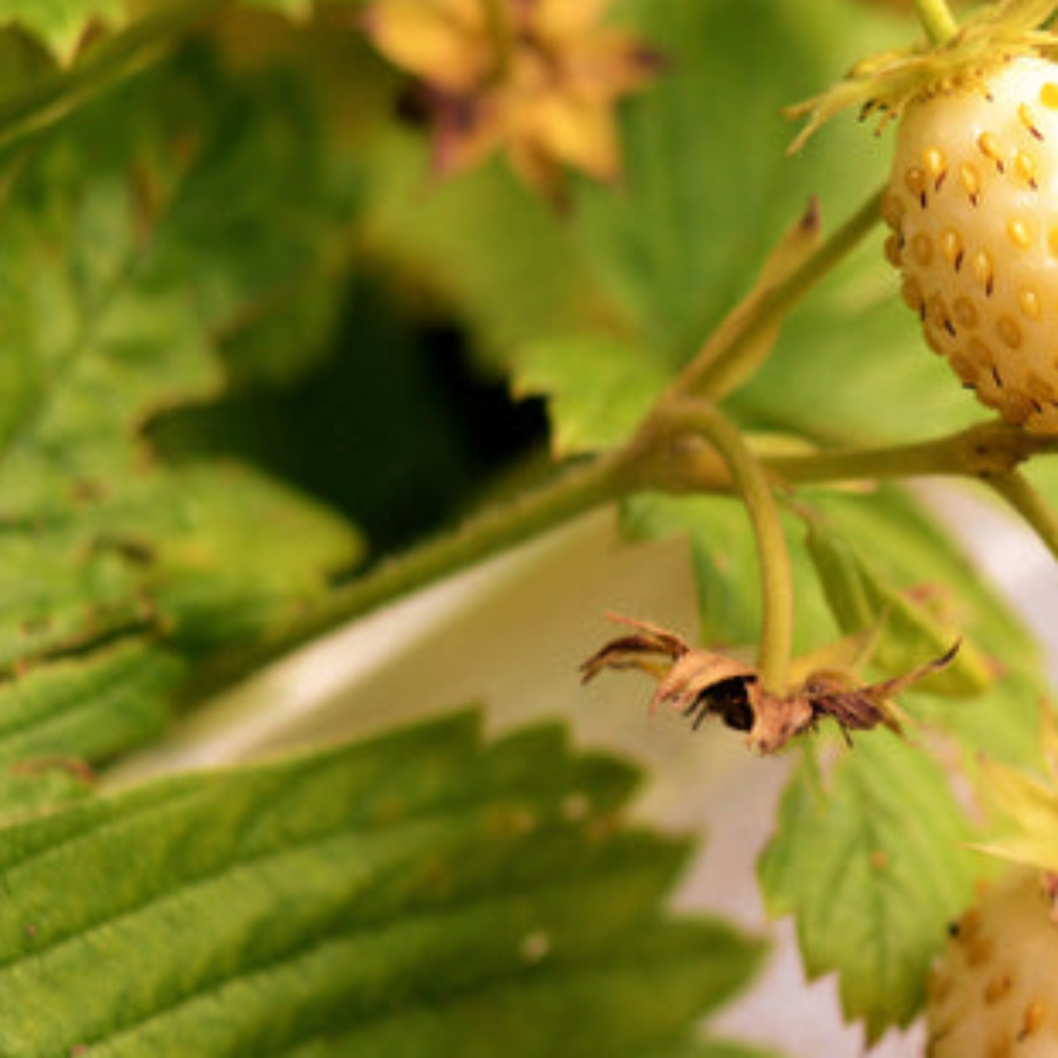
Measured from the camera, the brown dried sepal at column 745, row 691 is 14.3 cm away.
